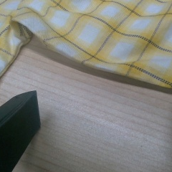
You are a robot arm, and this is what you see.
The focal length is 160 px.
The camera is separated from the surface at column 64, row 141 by 9.4 centimetres.
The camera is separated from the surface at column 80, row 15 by 12.8 centimetres.
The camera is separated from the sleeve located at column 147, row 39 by 11.0 centimetres.
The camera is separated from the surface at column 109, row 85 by 10.7 centimetres.
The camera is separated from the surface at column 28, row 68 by 12.0 centimetres.
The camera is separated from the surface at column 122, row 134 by 9.2 centimetres.
